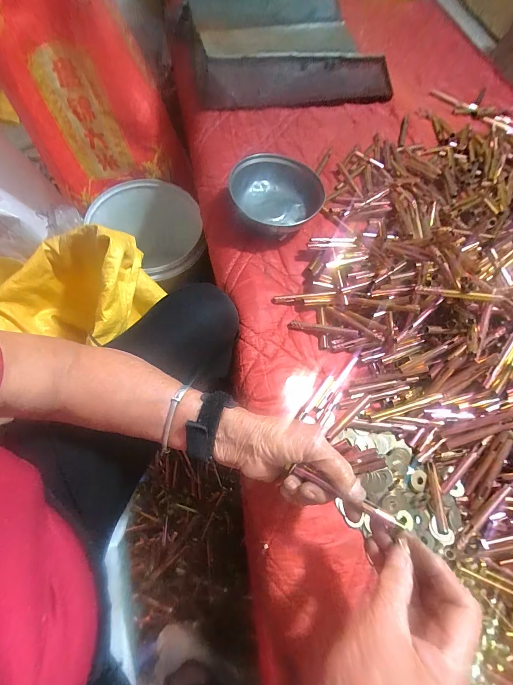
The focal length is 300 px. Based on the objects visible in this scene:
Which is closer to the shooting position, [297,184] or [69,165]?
[297,184]

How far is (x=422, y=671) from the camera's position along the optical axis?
0.18 metres

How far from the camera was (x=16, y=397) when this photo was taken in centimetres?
25.4

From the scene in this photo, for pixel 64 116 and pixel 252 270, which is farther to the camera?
pixel 64 116

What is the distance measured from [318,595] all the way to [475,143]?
79.2cm

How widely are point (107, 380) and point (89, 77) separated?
28.46 inches

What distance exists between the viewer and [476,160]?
55.7cm

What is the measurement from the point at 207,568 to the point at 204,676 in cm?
15.0

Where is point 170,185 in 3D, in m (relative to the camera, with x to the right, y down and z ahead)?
(-0.222, -0.403, 0.763)

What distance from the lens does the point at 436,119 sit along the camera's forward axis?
603 mm

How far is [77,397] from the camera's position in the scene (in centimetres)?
28.2

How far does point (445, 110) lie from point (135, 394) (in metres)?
0.81

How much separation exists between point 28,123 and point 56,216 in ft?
0.63

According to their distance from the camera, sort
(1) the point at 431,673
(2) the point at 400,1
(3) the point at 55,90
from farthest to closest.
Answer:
(2) the point at 400,1 > (3) the point at 55,90 > (1) the point at 431,673

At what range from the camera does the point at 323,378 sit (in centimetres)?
39.2

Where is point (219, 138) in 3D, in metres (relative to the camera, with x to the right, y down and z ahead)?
(-0.072, -0.393, 0.573)

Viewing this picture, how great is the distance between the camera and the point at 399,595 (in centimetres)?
20.8

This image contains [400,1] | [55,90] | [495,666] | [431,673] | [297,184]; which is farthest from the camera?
[400,1]

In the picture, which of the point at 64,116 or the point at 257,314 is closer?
the point at 257,314

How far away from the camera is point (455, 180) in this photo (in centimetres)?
52.8

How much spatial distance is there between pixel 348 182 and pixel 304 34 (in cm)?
42.7

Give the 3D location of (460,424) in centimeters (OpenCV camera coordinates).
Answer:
(24.0, 9.7, 35.1)

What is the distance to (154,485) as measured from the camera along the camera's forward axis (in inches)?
26.53
